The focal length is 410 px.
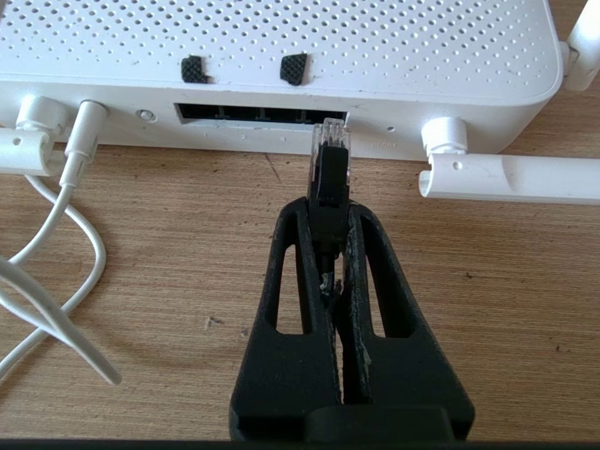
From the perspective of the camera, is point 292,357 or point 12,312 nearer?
point 292,357

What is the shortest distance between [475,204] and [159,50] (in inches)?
5.04

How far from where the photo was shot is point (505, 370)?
0.427ft

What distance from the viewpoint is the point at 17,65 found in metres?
0.132

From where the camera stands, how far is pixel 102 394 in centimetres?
12.6

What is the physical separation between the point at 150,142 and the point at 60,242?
0.169 feet

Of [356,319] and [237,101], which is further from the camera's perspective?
[237,101]

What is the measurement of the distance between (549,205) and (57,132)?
186 millimetres

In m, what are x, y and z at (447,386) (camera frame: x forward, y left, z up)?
(0.072, -0.027, -0.029)

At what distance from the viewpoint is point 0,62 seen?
131 mm

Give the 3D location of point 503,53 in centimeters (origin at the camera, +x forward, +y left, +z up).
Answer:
(13.7, -7.0, 5.9)

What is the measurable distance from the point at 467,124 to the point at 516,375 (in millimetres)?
86

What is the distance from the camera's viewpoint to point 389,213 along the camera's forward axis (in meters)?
0.153

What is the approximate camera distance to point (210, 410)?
0.125 meters

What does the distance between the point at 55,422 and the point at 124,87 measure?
11.2 cm

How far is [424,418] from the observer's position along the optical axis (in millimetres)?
61

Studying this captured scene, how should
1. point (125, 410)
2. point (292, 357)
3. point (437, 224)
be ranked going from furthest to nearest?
point (437, 224)
point (125, 410)
point (292, 357)

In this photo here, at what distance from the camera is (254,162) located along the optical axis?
0.160 metres

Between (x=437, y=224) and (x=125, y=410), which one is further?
(x=437, y=224)

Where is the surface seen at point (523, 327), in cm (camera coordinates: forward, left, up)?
(13.6, -7.6, -3.5)

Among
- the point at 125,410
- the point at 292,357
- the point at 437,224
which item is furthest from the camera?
the point at 437,224

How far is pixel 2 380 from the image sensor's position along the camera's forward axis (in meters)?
0.127

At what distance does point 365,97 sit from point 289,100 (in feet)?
0.083
